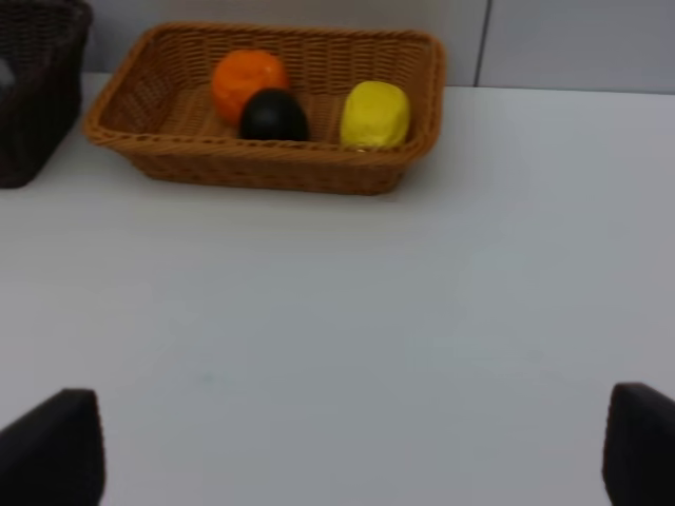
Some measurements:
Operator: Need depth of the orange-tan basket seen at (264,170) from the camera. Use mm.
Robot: 524 millimeters
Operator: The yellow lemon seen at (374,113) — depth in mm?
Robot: 512 millimeters
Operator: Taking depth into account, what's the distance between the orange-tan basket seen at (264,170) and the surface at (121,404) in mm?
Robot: 213 millimeters
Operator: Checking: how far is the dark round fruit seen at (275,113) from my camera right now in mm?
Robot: 516 millimeters
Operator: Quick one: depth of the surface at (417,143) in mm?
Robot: 487 millimeters
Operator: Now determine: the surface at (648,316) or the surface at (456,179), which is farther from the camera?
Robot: The surface at (456,179)
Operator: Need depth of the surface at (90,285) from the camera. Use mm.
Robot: 495 millimeters
